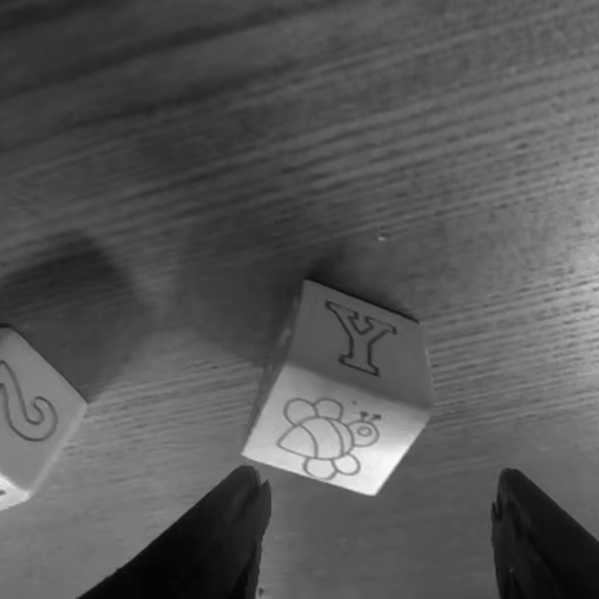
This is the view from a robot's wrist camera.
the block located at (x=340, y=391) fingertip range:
2.0 centimetres
